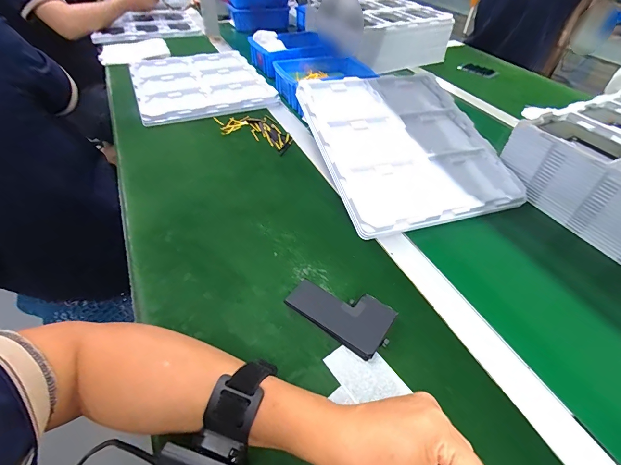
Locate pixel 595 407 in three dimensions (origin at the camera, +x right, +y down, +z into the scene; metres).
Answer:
(0.331, 0.203, 0.379)

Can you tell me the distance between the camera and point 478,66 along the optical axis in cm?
94.8

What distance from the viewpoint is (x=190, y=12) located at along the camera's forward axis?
1175 millimetres

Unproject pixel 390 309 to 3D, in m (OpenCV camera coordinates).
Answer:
(0.088, 0.084, 0.359)

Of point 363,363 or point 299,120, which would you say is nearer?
point 363,363

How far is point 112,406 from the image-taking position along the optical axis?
0.240 metres

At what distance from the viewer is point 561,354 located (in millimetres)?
420

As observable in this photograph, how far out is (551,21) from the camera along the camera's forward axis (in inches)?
39.48

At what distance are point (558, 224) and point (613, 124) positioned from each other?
19.1cm

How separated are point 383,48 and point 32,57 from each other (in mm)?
715

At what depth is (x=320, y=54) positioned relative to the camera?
0.826 m

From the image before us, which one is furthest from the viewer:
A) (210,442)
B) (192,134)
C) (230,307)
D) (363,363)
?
(192,134)

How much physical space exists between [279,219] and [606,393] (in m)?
0.447

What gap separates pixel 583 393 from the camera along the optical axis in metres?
0.391

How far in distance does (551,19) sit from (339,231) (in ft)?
3.615

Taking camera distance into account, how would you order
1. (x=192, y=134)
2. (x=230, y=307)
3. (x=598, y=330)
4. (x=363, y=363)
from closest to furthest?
(x=363, y=363) < (x=230, y=307) < (x=598, y=330) < (x=192, y=134)

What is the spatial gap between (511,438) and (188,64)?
3.047ft

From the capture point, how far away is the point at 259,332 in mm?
339

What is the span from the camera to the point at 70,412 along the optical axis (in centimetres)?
25.7

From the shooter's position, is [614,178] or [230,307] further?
[614,178]

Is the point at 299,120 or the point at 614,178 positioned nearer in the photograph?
the point at 614,178

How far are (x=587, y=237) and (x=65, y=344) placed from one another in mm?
621

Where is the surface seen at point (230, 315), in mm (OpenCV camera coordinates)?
(-86, 90, 350)
